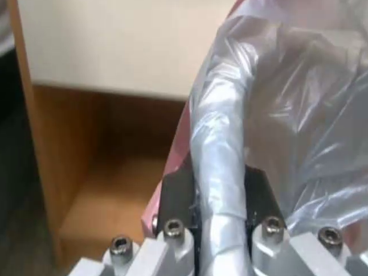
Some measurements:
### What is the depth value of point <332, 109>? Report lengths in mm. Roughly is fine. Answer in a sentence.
Point <332, 109> sits 146 mm from the camera.

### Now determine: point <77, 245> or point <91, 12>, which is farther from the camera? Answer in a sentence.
Of point <77, 245> and point <91, 12>, the camera is farther from point <77, 245>.

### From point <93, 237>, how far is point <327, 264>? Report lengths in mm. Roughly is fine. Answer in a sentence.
Taking depth into account, point <93, 237> and point <327, 264> are 475 mm apart.

